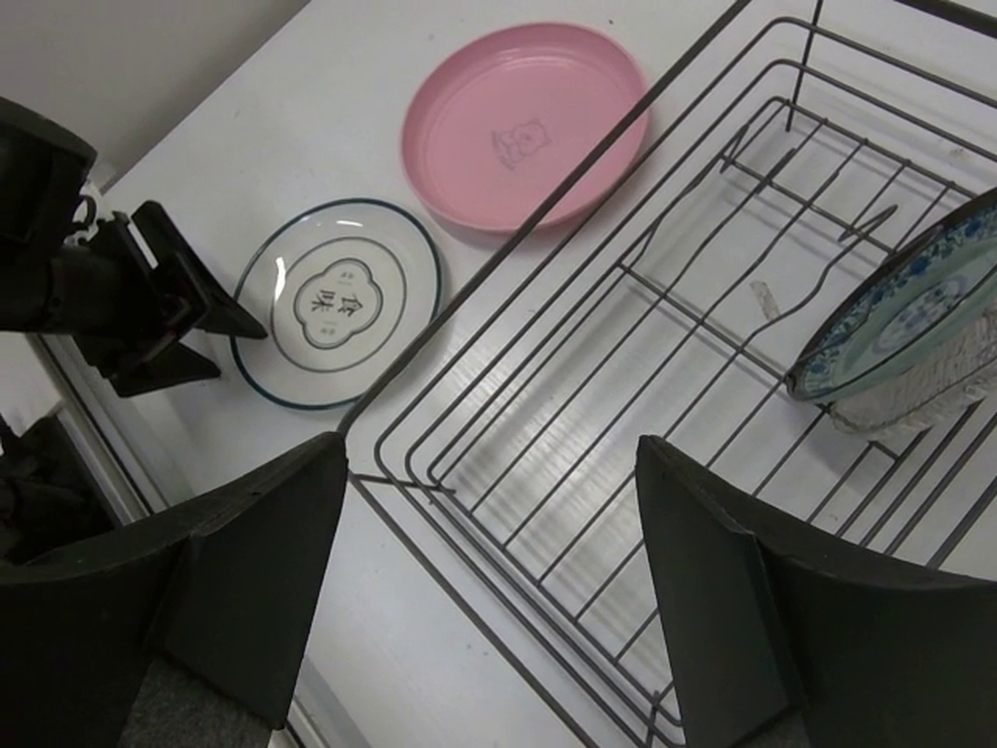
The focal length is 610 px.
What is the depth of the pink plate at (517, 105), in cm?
49.5
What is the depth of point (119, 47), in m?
0.551
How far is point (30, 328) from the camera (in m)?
0.335
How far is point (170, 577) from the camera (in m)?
0.074
